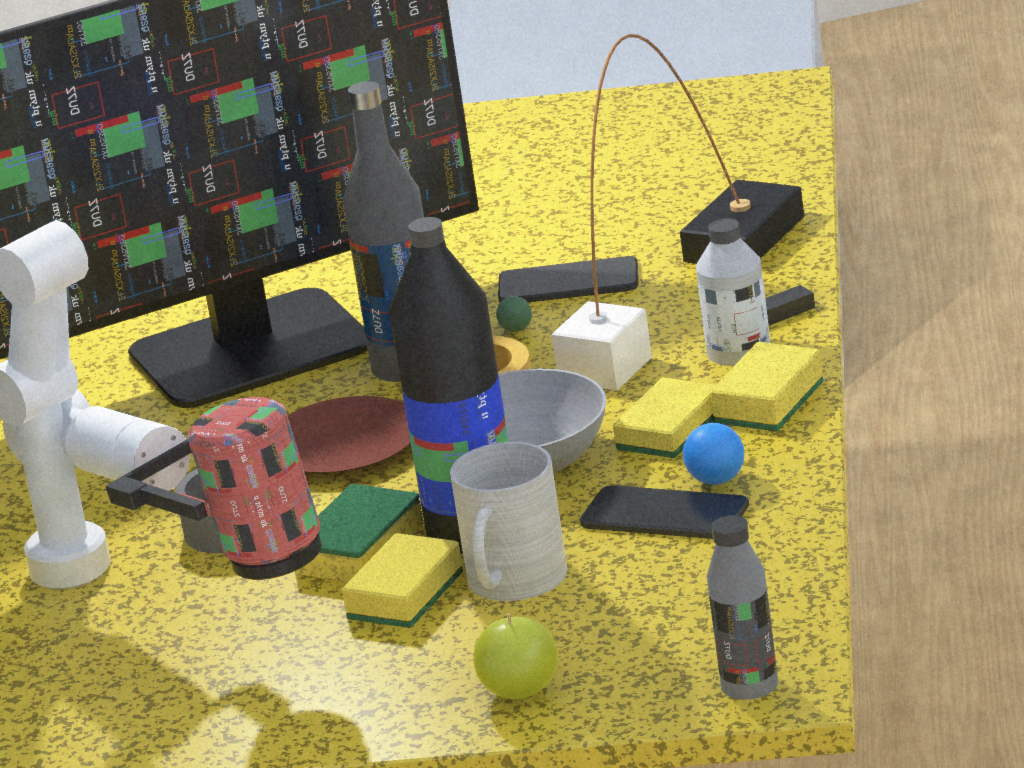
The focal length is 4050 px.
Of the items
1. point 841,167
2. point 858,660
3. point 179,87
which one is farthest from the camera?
point 841,167

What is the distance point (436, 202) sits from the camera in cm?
413.8

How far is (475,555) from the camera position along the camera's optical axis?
3.538 meters

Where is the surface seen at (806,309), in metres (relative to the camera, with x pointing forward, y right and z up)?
(4.026, 0.292, 0.074)

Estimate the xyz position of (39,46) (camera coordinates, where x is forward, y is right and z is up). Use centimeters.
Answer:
(389.5, -45.4, 32.4)

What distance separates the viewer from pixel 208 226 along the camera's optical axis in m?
4.041

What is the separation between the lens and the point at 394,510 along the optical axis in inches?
145.75

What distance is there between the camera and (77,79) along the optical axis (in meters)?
3.924

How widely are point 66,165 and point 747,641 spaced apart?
0.959 metres

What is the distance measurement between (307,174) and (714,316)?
0.449 metres

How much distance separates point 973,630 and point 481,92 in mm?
1120

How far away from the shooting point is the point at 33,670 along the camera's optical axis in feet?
11.810

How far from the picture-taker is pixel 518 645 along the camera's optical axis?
3409mm

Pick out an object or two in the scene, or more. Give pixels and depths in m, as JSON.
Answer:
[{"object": "bottle", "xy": [731, 295], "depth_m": 3.908}]

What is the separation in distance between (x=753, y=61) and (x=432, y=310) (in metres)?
1.900

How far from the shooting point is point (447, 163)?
412.6cm

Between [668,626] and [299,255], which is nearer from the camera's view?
[668,626]

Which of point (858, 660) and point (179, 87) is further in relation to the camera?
point (858, 660)
